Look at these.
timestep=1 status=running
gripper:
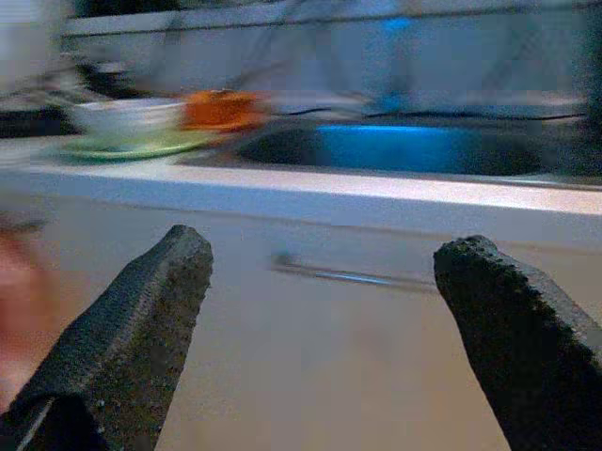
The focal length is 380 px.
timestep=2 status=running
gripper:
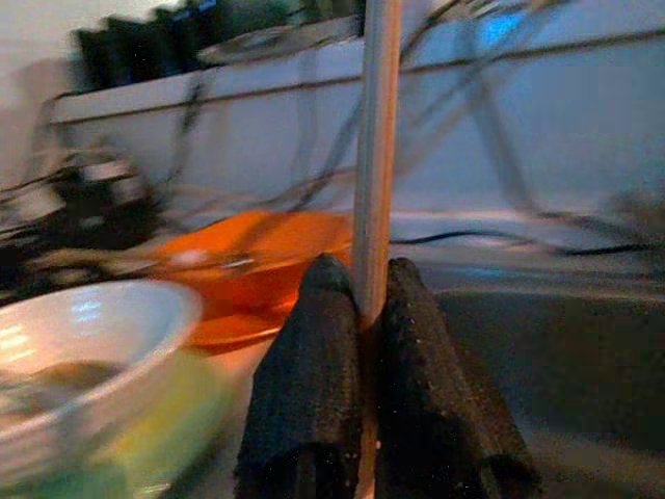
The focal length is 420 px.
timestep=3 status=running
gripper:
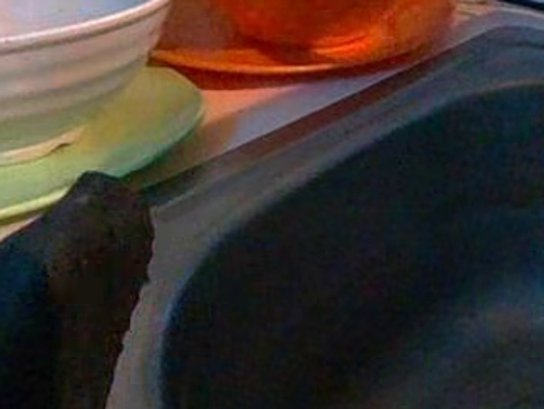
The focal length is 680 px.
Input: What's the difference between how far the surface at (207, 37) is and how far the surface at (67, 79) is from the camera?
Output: 163mm
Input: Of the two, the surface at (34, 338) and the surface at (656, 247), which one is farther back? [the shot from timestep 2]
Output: The surface at (656, 247)
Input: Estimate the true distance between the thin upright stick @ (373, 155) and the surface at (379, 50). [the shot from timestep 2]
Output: 18mm
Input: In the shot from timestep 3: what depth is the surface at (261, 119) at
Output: 324mm
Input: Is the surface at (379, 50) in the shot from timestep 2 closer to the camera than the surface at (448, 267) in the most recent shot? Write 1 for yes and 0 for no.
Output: 1
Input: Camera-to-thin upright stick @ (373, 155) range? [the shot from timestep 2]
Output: 75mm
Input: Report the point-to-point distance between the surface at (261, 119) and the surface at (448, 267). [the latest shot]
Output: 143mm
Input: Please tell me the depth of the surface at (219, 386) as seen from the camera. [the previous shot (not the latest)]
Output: 256mm
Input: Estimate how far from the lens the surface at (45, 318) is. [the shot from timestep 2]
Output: 266mm
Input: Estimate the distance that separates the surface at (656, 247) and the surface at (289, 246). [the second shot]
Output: 344mm
